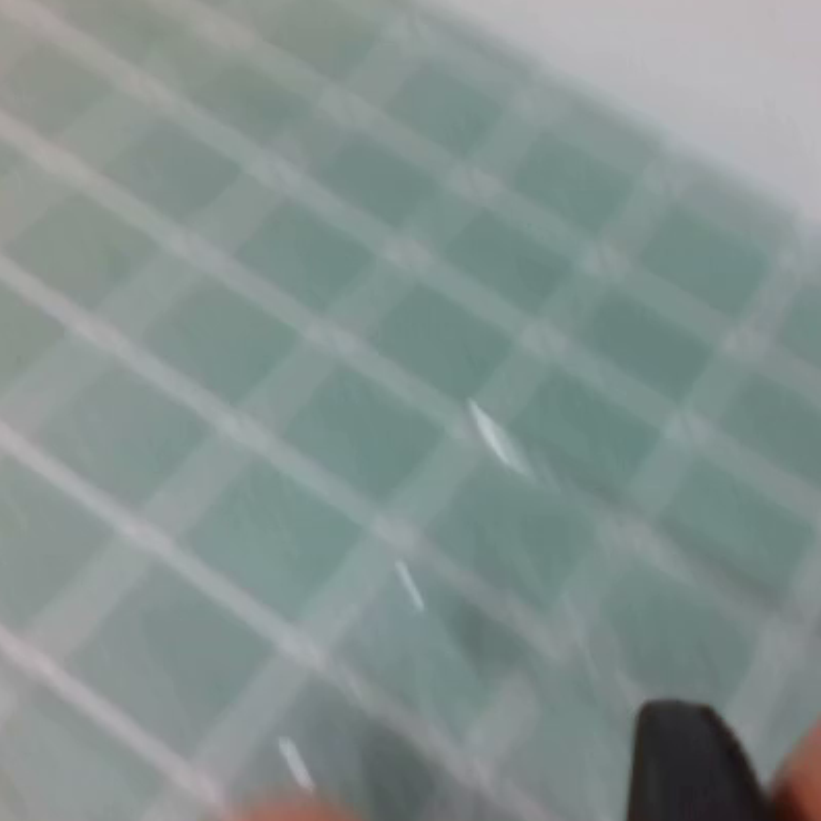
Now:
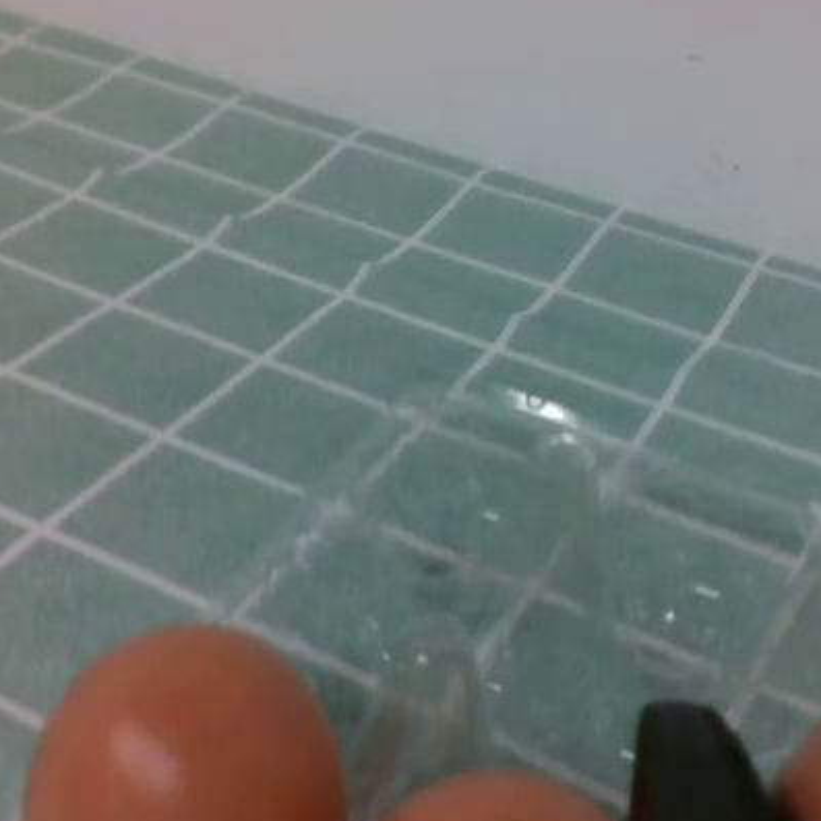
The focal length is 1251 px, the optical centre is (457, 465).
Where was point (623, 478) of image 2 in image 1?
[631, 499]
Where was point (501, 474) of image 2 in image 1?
[525, 487]
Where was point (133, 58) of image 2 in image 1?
out of view
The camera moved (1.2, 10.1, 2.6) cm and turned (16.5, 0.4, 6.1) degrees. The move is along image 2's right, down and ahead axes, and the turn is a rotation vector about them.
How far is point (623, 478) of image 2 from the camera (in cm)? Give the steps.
Match in image 1: (631, 499)
Lens distortion: small
With the camera's turn undone = (631, 499) rotated by (-16.5, -0.4, -6.1) degrees = (653, 852)
Disparity in y = 852 - 478 = 374 px
Pixels from centre = 852 - 465 = 387 px
Depth = (focal length · move down - pixels from centre · move ahead) / disparity = (1251 · 10.1 - 387 · 2.6) / 374 = (12635.1 - 1006.2) / 374 = 11628.9 / 374 = 31.1 cm
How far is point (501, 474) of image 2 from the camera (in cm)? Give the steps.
Match in image 1: (525, 487)
Lens distortion: small
With the camera's turn undone = (525, 487) rotated by (-16.5, -0.4, -6.1) degrees = (541, 851)
Disparity in y = 851 - 474 = 377 px
Pixels from centre = 851 - 465 = 386 px
Depth = (focal length · move down - pixels from centre · move ahead) / disparity = (1251 · 10.1 - 386 · 2.6) / 377 = (12635.1 - 1003.6) / 377 = 11631.5 / 377 = 30.9 cm
